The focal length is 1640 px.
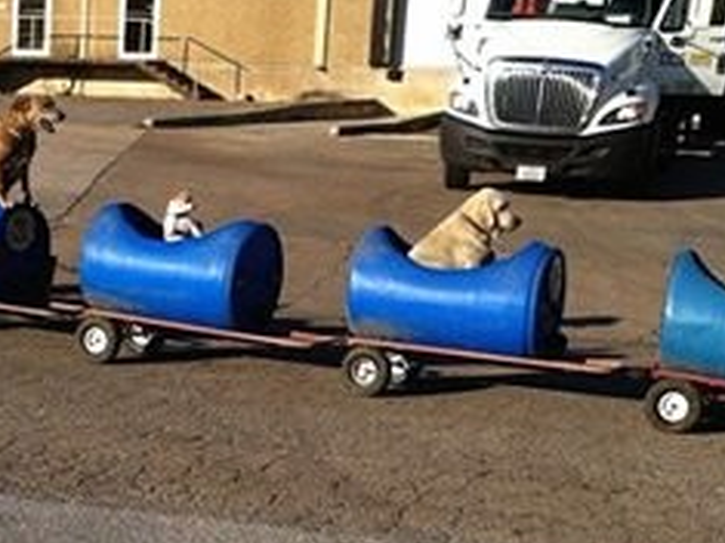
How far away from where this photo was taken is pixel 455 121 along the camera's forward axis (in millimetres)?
19204

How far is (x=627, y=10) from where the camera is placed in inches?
781

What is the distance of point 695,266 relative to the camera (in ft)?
24.8

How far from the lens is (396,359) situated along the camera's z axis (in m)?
8.08

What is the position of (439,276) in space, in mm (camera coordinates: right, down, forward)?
(372, 22, 7973)

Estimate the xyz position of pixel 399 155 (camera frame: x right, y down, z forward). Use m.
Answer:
(0.54, -1.69, 23.95)

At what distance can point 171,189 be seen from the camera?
18206 millimetres

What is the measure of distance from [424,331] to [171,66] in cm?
3372

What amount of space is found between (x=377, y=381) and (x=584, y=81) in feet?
36.3

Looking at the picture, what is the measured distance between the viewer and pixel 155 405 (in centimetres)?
763

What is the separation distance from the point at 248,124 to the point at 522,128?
11162 millimetres

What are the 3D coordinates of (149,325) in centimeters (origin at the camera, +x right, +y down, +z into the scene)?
(-111, 28, 856)

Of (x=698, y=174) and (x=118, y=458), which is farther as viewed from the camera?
(x=698, y=174)

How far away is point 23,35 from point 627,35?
25938 mm

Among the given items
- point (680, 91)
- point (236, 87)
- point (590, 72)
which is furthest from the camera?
point (236, 87)

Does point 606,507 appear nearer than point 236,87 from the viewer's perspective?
Yes

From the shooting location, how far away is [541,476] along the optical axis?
665 cm

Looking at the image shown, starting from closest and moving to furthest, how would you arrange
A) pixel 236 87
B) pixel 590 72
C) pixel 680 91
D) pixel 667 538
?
1. pixel 667 538
2. pixel 590 72
3. pixel 680 91
4. pixel 236 87

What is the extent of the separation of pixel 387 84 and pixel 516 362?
31.8 m

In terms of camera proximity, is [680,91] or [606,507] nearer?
[606,507]

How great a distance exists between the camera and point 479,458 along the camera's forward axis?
692 cm

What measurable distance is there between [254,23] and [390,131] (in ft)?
39.6

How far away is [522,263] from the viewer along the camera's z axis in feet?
25.7
